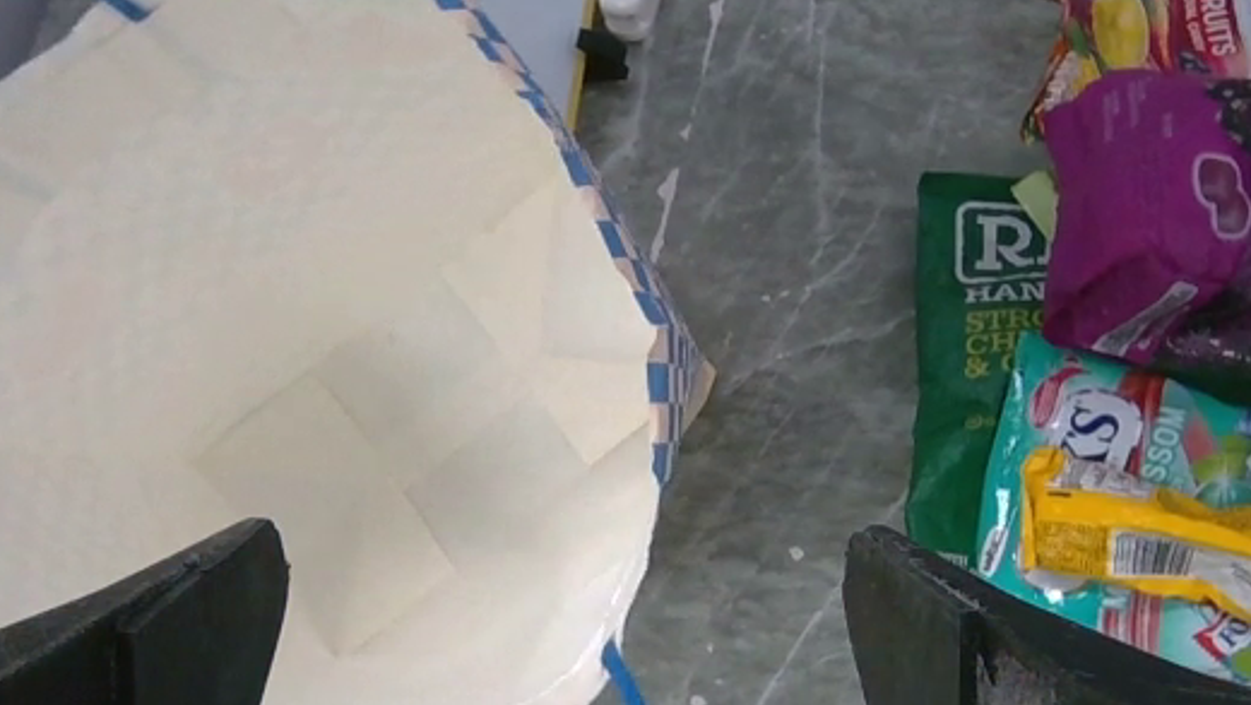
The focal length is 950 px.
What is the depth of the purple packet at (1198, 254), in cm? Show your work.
Actual span ≈ 13.0 cm
Edges: (1197, 372), (1201, 78)
Span in the image = sqrt((1201 - 1197)^2 + (372 - 78)^2) = 294 px
Depth = focal length * actual span / span in the image = 950 * 13.0 / 294 = 42.0 cm
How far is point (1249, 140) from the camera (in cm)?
40.3
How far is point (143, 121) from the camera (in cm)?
31.6
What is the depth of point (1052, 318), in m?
0.43
